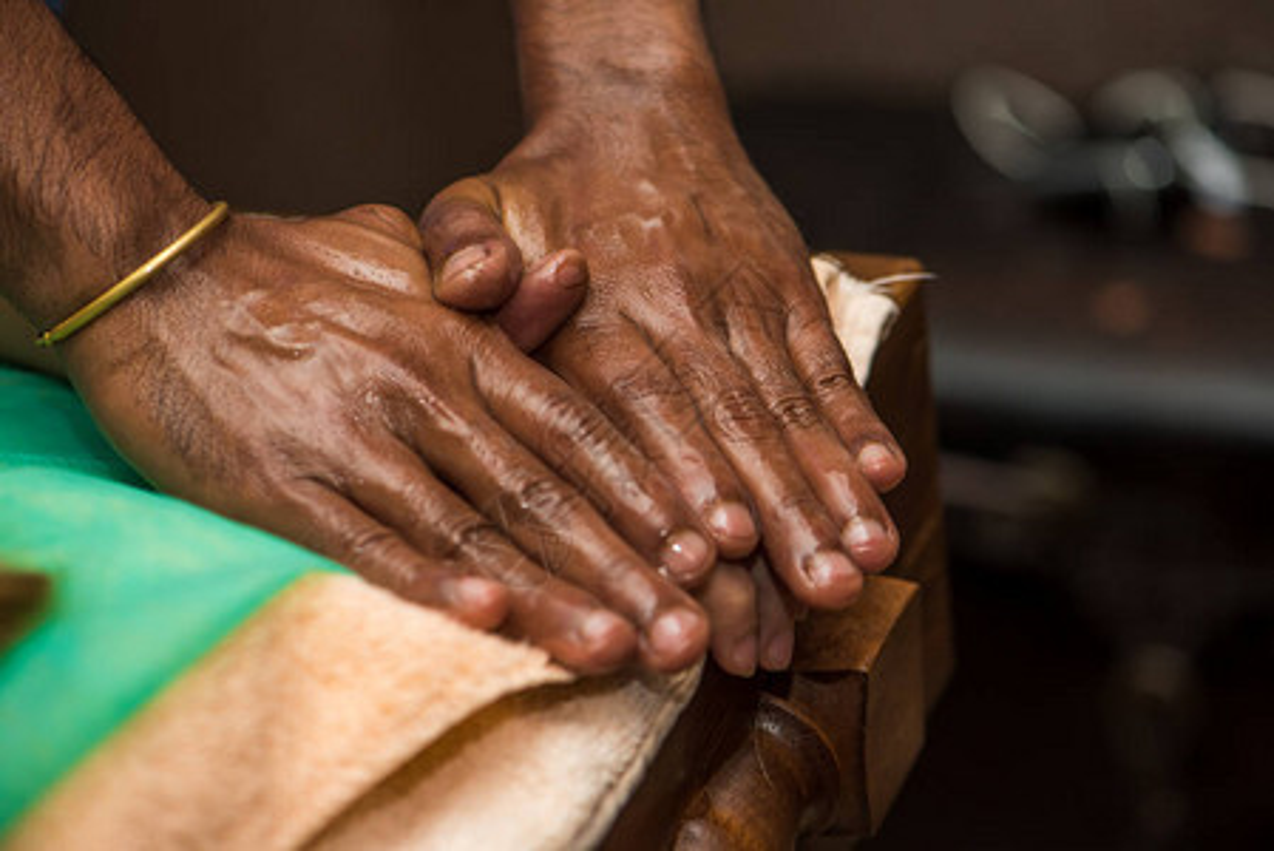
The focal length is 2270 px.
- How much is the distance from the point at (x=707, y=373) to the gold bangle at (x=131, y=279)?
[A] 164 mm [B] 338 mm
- A
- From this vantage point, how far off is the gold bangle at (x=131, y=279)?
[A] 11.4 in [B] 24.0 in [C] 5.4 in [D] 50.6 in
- B
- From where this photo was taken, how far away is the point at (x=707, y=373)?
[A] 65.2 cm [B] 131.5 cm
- A
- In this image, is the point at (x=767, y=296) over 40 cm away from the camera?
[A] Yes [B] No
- A
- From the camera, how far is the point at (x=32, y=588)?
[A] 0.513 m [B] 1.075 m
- A
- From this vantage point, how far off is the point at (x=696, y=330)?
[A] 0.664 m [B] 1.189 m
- A
